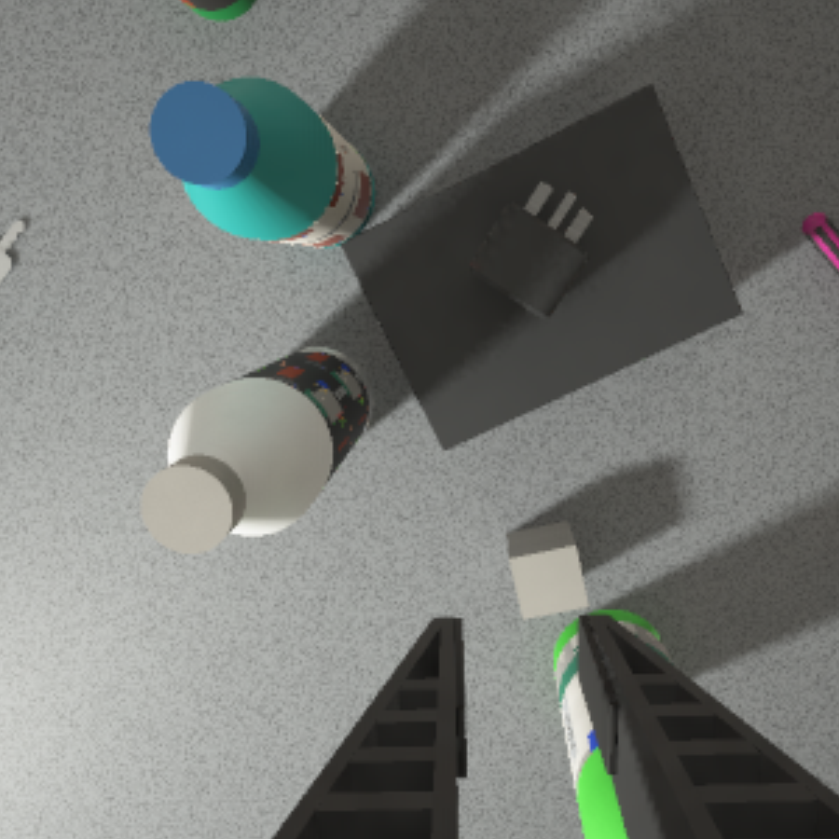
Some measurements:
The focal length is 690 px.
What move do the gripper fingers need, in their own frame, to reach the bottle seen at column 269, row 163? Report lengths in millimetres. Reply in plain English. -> The end effector reaches the bottle seen at column 269, row 163 with its fingertips after moving 73 mm left, 93 mm up and 147 mm forward.
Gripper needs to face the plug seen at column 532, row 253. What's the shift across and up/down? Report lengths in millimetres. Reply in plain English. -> The sideways and vertical offset from the gripper's axis to the plug seen at column 532, row 253 is 23 mm right and 64 mm up.
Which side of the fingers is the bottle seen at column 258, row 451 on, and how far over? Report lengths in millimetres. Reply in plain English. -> Measured left/right from the fingertips, the bottle seen at column 258, row 451 sits 81 mm left.
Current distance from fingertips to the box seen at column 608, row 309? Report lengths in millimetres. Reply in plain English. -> The Euclidean distance from the gripper fingertips to the box seen at column 608, row 309 is 243 mm.
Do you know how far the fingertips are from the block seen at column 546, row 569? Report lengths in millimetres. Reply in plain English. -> Distance from the fingertips to the block seen at column 546, row 569: 272 mm.
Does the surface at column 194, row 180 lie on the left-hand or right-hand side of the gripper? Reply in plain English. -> Relative to my fingers, the surface at column 194, row 180 is on my left.
